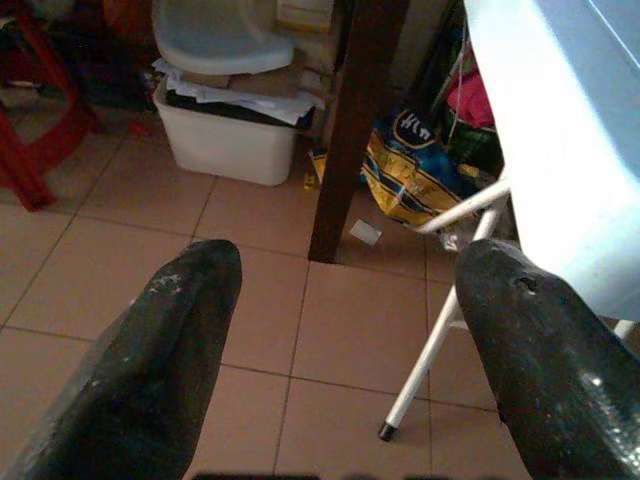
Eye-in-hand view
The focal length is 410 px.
Which one is closer up, point x=551, y=411 or point x=613, y=125?
A) point x=551, y=411
B) point x=613, y=125
A)
Which one is closer up, point x=275, y=113 or point x=516, y=335?
A) point x=516, y=335
B) point x=275, y=113
A)
Compute the depth of point x=272, y=250 in camera coordinates.
A) 0.910m
B) 2.658m
C) 1.556m
D) 4.541m
A)
How far does point x=22, y=59 lie from the point of view of this shot?
A) 0.866m
B) 0.449m
A)
Let me check the distance from point x=22, y=59 to point x=458, y=202.
A) 1.759m
B) 0.550m
C) 0.983m
C)
For this image, determine the depth of point x=458, y=202.
A) 1.583m
B) 0.882m
C) 0.492m
D) 0.274m
B)
